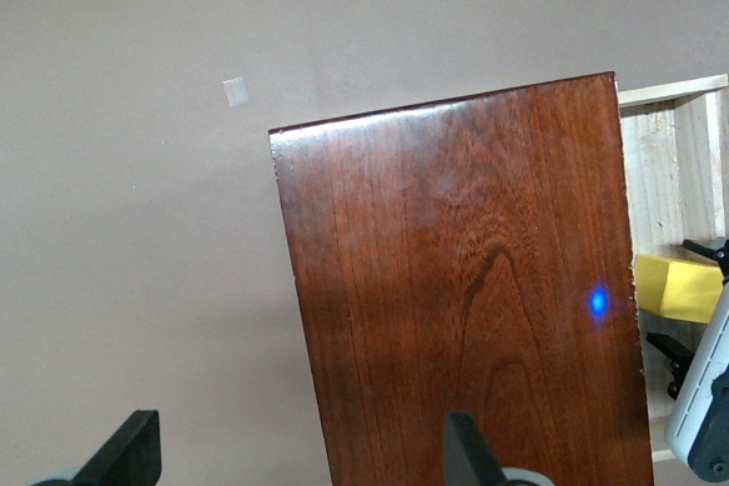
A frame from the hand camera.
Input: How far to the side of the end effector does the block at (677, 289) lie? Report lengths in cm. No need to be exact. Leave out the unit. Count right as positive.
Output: 30
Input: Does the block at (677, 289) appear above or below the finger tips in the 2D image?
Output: above
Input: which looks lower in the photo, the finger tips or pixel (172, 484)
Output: pixel (172, 484)
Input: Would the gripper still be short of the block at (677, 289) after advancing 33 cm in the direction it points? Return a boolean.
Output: false
